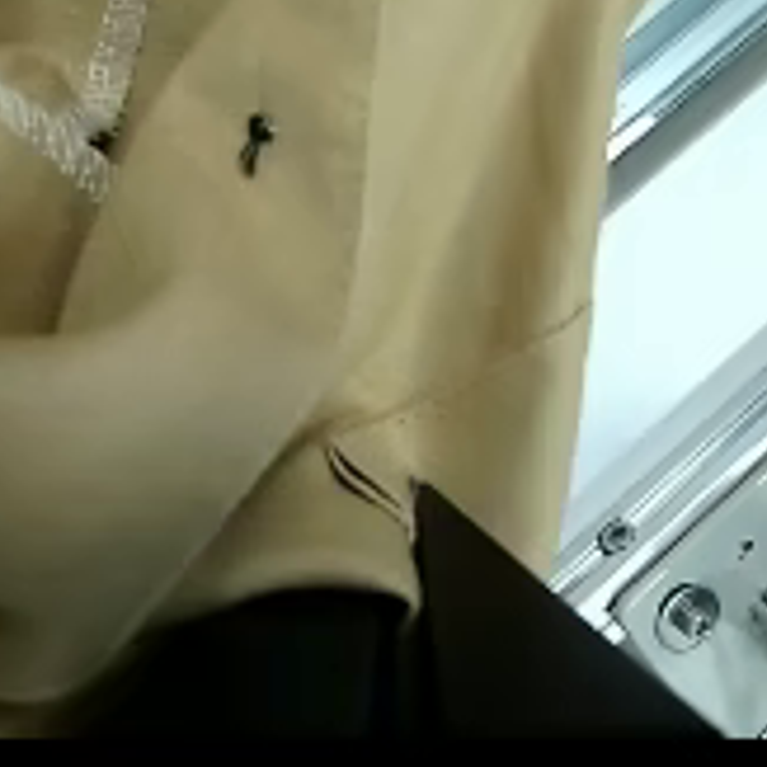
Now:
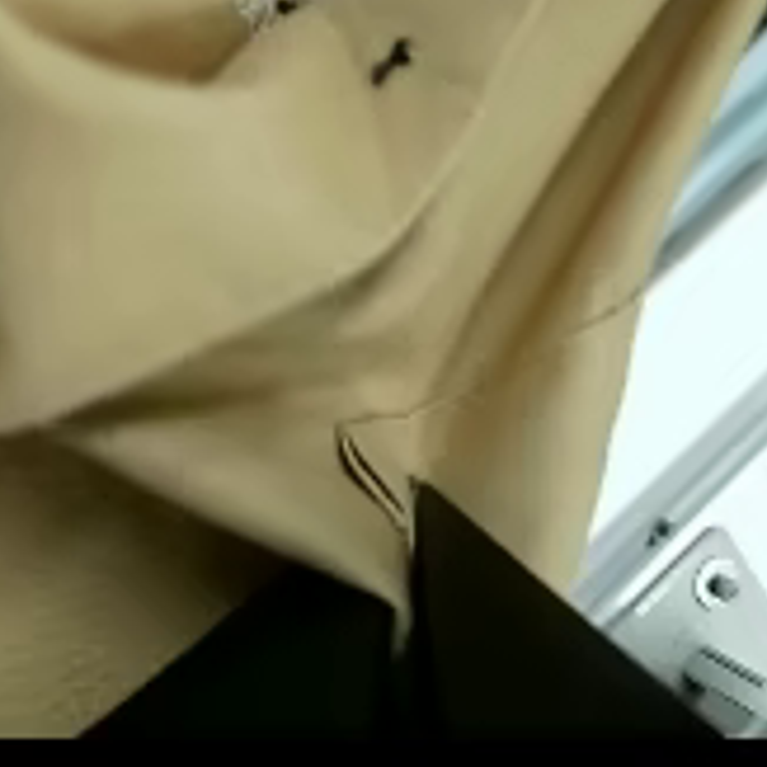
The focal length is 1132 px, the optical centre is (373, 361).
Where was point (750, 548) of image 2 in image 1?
out of view
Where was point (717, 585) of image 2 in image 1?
out of view
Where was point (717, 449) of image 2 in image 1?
out of view
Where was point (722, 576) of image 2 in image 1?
out of view
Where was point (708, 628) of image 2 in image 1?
out of view
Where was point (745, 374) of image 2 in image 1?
out of view
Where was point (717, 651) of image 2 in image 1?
out of view
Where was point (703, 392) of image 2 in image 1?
out of view
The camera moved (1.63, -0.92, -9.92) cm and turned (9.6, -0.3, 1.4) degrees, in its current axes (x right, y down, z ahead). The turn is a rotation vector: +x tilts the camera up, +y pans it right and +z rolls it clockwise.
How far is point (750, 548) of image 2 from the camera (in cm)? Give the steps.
Match in image 1: out of view, so can't triangulate
Depth by eye ≈ 41.5 cm
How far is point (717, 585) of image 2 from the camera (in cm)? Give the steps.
Match in image 1: out of view, so can't triangulate
Depth by eye ≈ 40.4 cm
